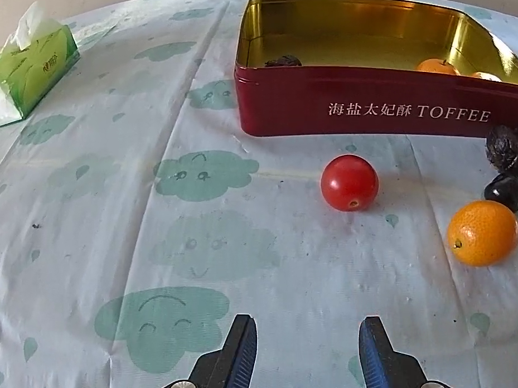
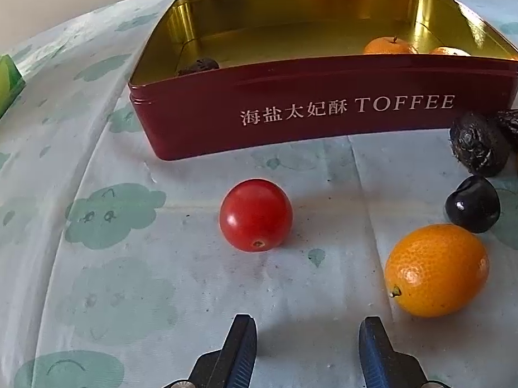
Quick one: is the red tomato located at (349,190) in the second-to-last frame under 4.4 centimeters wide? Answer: Yep
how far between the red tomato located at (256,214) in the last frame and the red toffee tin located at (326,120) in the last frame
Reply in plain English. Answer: Around 7.7 centimeters.
